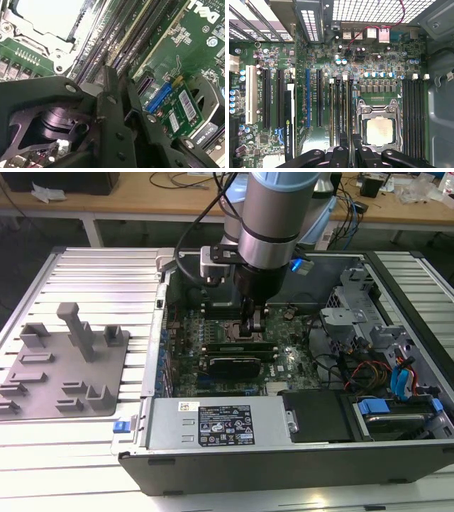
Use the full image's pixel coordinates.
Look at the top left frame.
[request] Would you say the point at (145, 62) lies more than 10 cm from where the camera is?
[reply] Yes
[request] the depth at the point at (35, 47) (cm)? Leave out the unit.
[reply] 21.6
[request] Estimate the camera's range to the point at (213, 92). Measure in cm. Leave out the unit.
[reply] 17.2
[request] the depth at the point at (130, 120) (cm)? Leave out the unit.
[reply] 13.4
[request] Give the 3D distance separating the point at (213, 92) and the point at (145, 62). Measure in cm. Leave out the unit.
[reply] 6.5
[request] Order the point at (107, 164) and the point at (222, 51) by distance to the camera: which is closest?
[reply] point at (107, 164)
[request] What is the depth value of the point at (115, 21) (cm)? Leave out the unit.
[reply] 20.6
